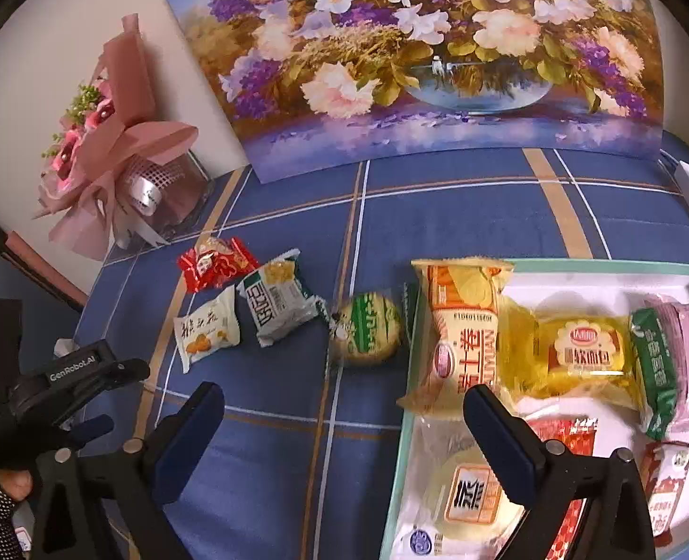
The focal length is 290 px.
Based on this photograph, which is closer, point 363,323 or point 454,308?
point 454,308

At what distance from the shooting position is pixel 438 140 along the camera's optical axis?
0.300 meters

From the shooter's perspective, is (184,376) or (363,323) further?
(184,376)

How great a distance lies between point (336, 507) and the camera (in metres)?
0.152

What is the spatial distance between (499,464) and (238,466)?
0.203 metres

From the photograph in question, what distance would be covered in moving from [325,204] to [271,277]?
0.382ft

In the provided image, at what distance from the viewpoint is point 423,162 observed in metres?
0.308

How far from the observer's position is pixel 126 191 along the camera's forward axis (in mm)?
278

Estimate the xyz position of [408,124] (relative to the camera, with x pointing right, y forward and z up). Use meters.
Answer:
(0.073, 0.295, 0.179)

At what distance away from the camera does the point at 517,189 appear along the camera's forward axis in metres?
0.244

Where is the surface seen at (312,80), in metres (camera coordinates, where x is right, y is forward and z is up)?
(-0.036, 0.272, 0.228)

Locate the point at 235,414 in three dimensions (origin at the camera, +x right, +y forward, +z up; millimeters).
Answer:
(-93, 215, -113)

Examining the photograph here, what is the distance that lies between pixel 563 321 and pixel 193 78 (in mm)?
522

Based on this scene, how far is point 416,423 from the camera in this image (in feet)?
0.485

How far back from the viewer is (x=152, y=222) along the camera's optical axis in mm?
358

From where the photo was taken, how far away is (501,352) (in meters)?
0.139

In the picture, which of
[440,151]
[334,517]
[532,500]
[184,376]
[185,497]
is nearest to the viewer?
[532,500]

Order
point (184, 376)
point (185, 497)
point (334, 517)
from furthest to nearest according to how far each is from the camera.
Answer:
point (184, 376) → point (185, 497) → point (334, 517)

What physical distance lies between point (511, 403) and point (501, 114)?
0.295 meters

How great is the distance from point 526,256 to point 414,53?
231 mm

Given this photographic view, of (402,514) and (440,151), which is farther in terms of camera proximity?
(440,151)

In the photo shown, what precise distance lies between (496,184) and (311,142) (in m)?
0.223

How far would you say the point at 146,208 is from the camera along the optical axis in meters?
0.292
